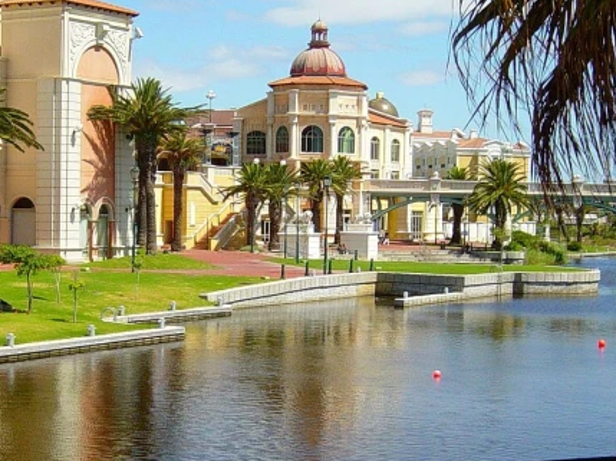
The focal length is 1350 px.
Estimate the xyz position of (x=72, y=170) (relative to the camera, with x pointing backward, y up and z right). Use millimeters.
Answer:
(-57865, 2592, -10096)

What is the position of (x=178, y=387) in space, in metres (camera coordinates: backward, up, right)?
(-32.74, -3.81, -3.14)

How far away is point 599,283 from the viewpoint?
73.3 metres

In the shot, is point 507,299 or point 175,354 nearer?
point 175,354

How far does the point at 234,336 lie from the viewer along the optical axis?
146 ft

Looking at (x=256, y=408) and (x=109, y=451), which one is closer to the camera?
(x=109, y=451)

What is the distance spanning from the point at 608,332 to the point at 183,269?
20271mm

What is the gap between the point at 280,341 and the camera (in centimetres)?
4411

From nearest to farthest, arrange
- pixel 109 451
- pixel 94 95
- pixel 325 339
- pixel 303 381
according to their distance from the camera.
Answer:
pixel 109 451, pixel 303 381, pixel 325 339, pixel 94 95

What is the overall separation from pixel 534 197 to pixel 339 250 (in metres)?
74.9

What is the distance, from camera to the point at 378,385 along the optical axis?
34695mm

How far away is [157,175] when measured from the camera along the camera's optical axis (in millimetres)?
73040

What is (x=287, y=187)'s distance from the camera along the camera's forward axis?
7592 centimetres

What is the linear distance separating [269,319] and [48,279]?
27.7 feet

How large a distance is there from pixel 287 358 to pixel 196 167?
3437cm

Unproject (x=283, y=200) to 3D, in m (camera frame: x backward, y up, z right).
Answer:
(-76.81, 1.70, -1.39)

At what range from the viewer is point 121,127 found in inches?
2379

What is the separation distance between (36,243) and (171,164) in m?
14.7

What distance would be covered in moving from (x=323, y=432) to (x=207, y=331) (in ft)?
61.3

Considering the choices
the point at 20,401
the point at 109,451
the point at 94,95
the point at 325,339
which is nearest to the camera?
the point at 109,451

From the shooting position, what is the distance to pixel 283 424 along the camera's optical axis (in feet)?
93.0

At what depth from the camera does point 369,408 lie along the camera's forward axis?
3094 cm

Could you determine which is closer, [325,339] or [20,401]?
[20,401]
